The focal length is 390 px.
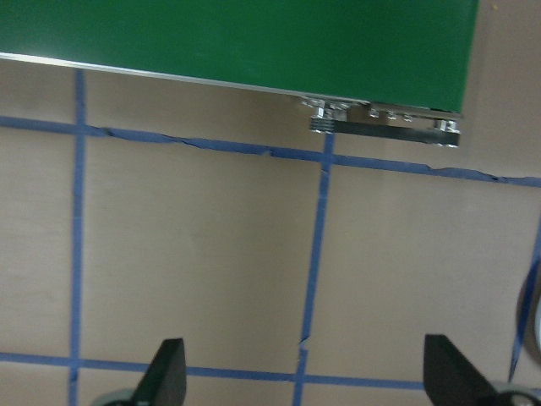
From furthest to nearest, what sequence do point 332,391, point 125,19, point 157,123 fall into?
point 332,391, point 157,123, point 125,19

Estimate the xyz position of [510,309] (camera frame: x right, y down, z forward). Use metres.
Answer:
(0.261, 0.118, 0.430)

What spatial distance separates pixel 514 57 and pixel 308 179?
9.32 inches

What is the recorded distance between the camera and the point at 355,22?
30.9 centimetres

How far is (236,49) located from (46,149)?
213 millimetres

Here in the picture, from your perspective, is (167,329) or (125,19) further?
(167,329)

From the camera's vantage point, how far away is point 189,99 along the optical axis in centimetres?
37.6

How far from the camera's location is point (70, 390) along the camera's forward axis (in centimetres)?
41.7

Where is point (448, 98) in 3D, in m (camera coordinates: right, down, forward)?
(0.142, -0.085, 0.318)

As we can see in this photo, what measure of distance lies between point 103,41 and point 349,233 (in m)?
0.283

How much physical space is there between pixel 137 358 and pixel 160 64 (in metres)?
0.300

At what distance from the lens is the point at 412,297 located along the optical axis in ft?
1.380

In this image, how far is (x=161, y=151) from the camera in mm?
383

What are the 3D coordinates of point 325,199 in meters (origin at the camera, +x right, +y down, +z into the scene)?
(0.052, -0.003, 0.399)

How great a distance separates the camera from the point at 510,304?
0.429 metres

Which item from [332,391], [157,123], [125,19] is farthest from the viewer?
[332,391]

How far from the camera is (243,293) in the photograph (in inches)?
16.15

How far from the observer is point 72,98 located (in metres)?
0.370

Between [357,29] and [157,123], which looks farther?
[157,123]

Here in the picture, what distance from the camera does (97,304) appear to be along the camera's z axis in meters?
0.404

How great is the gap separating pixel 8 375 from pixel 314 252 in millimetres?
349

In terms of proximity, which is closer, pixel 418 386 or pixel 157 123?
pixel 157 123

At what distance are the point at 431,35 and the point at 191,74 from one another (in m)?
0.193
